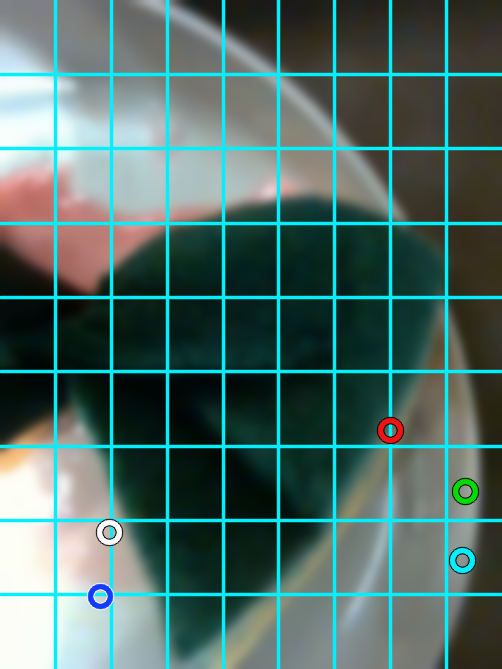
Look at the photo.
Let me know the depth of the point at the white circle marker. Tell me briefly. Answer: Estimated at 4.5 inches.
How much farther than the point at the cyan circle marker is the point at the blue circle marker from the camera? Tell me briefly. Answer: Around 0.8 inches, I think.
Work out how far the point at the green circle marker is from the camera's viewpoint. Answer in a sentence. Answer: It's 3.7 inches away.
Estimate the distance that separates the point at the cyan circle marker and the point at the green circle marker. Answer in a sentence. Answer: I'd say 0.6 inches.
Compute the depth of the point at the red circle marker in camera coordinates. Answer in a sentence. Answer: It's 3.9 inches away.
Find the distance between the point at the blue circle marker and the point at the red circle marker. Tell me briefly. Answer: Straight line: 3.4 inches.
